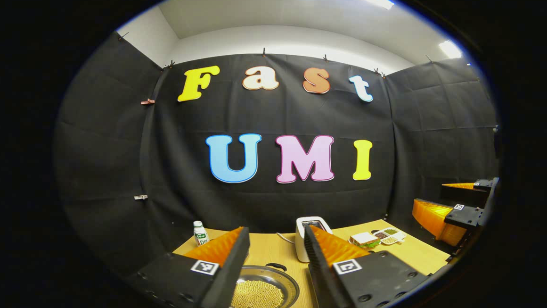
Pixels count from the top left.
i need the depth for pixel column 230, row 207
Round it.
~85 centimetres

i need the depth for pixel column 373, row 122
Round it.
~90 centimetres

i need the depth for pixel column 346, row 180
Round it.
~88 centimetres

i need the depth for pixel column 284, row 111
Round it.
~89 centimetres

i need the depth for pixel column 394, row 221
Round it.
~77 centimetres

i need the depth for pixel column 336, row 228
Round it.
~87 centimetres

